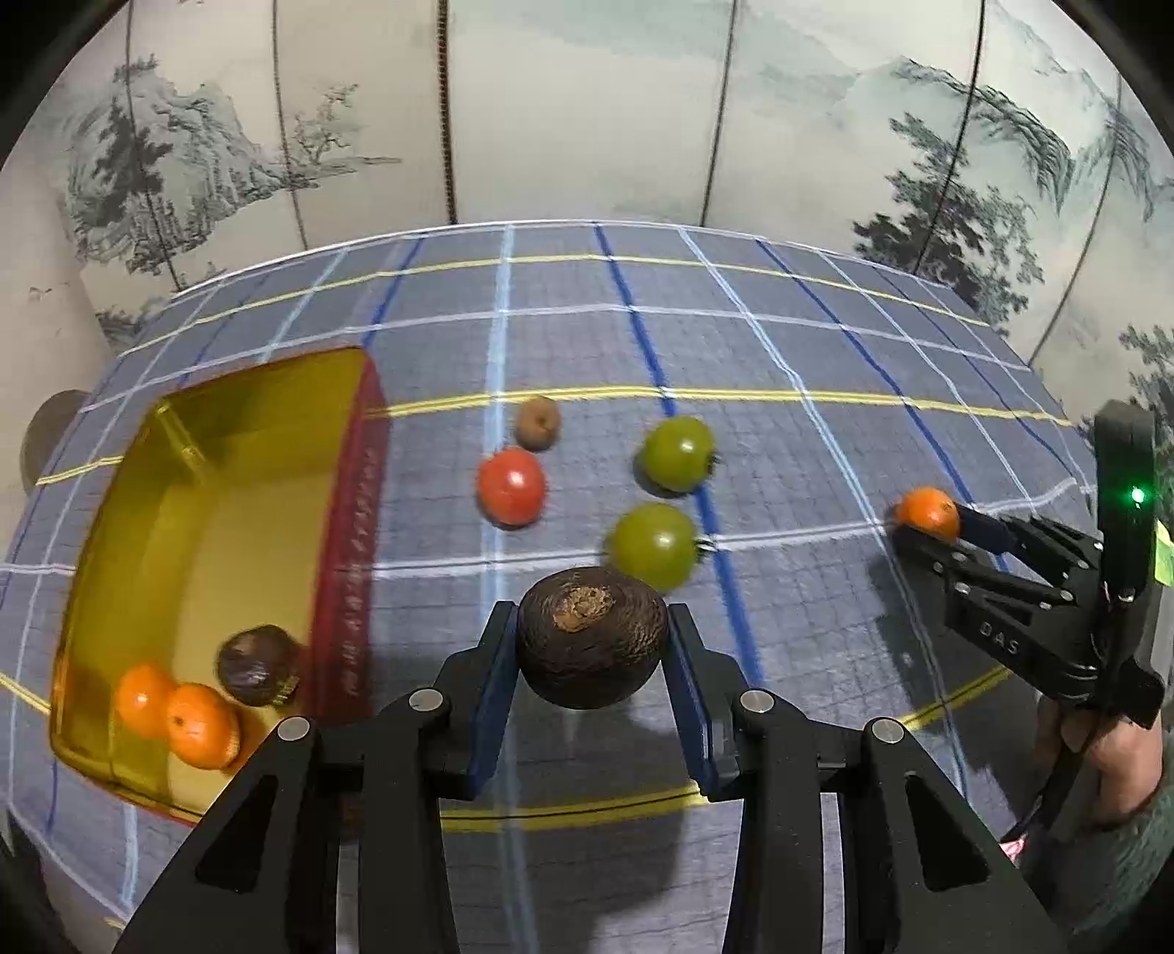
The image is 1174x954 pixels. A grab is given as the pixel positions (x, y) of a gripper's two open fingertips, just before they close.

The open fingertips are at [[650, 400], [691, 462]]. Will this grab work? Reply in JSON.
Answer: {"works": false, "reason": "finger_hits_object"}

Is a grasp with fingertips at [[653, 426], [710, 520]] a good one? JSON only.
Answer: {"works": true}

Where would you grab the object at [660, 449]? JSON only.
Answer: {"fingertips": [[619, 454], [727, 487]]}

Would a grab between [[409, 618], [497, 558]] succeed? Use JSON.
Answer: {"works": false, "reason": "misses"}

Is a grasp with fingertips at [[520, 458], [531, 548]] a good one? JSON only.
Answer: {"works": true}

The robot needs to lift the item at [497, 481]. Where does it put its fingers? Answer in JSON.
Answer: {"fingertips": [[459, 509], [570, 494]]}

